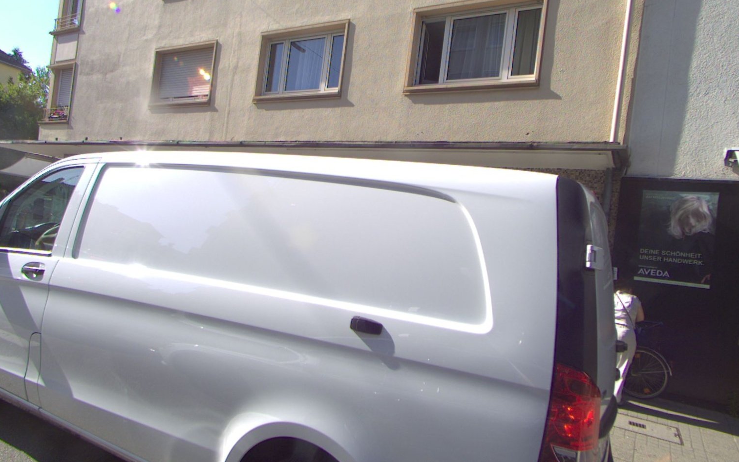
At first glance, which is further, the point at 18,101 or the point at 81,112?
the point at 18,101

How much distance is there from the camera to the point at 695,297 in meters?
6.30

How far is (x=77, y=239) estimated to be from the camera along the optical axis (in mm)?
2720

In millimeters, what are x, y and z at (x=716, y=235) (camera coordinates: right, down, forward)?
(4425, 57, 6254)

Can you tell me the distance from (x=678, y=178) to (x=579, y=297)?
617cm

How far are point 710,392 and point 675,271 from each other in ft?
4.92

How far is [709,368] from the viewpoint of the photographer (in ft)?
20.0

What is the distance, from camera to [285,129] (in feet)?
32.9

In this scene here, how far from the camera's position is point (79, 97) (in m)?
14.1

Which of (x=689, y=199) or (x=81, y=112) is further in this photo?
(x=81, y=112)

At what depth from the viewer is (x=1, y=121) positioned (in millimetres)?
34951

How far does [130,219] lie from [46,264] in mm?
680

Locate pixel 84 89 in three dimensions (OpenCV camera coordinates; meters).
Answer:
(-8.35, -3.97, 14.02)

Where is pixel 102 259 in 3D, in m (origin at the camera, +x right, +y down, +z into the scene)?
(-1.46, 0.15, 2.59)

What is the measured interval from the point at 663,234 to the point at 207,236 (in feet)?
20.8

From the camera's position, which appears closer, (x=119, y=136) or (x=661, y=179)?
(x=661, y=179)

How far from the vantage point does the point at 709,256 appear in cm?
627

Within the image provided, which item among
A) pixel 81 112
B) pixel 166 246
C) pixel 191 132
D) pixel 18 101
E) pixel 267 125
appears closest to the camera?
pixel 166 246

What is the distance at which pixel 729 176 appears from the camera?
628 cm

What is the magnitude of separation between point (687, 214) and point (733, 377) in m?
2.03

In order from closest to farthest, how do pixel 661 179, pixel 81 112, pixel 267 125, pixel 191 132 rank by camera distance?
pixel 661 179
pixel 267 125
pixel 191 132
pixel 81 112

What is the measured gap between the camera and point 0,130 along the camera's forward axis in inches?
1370

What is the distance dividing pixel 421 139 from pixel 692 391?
5.26 meters
